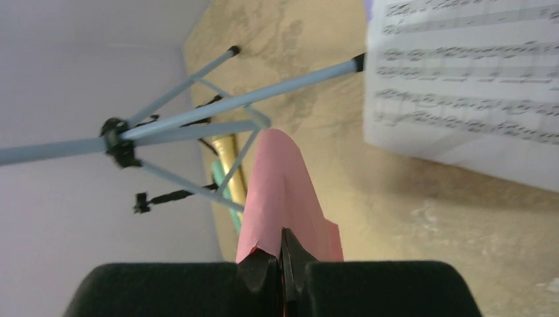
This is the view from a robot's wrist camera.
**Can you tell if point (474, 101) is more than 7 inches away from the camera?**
yes

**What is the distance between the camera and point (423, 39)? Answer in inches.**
It's roughly 10.5 inches from the lens.

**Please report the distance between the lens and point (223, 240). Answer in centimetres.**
92.1 centimetres from the camera.

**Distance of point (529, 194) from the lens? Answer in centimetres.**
It's roughly 22.7 centimetres from the lens.

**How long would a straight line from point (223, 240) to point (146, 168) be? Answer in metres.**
approx 0.598 metres

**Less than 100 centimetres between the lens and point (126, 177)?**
yes

